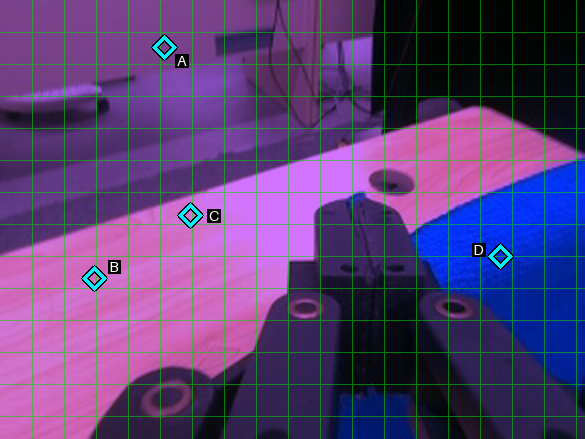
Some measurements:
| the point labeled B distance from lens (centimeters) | 36 |
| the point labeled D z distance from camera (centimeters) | 13 |
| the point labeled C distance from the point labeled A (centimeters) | 110 |
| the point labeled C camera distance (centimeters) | 42 |
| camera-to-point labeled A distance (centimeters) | 135 |
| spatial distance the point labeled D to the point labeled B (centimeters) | 32 |
